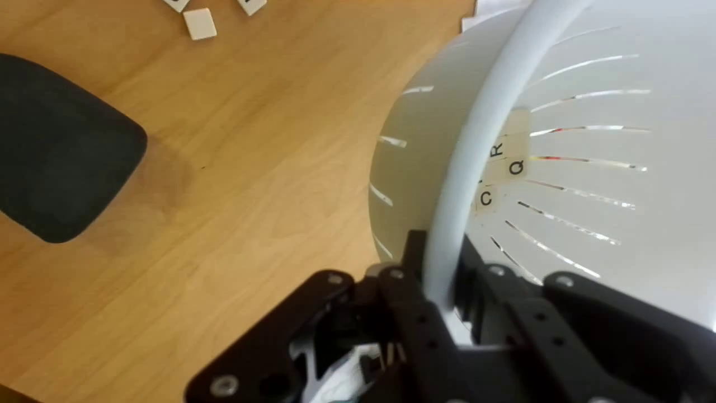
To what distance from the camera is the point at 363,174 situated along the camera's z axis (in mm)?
423

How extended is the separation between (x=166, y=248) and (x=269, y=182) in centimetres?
10.3

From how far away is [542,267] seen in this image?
277mm

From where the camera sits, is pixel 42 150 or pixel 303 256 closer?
pixel 42 150

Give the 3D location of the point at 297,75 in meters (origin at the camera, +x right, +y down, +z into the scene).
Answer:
(-0.054, -0.111, 0.354)

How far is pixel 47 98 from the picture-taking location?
253 mm

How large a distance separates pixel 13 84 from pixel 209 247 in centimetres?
17.8

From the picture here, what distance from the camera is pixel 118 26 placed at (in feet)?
0.915

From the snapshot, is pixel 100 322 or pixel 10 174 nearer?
pixel 10 174

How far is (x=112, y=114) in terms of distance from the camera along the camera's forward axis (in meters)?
0.262

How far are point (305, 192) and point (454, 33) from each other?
0.224 meters

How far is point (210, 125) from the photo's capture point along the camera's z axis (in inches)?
13.02

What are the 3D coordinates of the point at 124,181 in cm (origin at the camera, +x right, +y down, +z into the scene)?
(-15.4, -1.4, 26.8)

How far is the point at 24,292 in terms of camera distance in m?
0.304

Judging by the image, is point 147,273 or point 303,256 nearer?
point 147,273

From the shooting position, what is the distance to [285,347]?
9.3 cm

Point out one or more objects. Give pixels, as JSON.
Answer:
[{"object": "slotted bowl wall", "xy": [665, 191]}]

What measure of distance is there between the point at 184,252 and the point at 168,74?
14.7 centimetres
